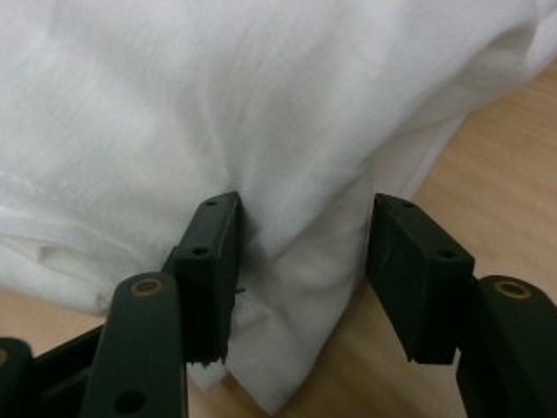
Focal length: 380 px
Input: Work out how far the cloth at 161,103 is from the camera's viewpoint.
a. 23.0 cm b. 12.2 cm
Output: b
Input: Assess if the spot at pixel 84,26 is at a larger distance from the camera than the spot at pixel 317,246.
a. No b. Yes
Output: b
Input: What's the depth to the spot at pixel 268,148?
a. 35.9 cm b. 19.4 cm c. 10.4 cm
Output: c
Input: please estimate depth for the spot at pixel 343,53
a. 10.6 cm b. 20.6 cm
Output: a
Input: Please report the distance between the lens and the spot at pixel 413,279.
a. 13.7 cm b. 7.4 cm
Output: b
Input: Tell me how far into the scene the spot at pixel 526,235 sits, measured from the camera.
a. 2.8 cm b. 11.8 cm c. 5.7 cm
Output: b
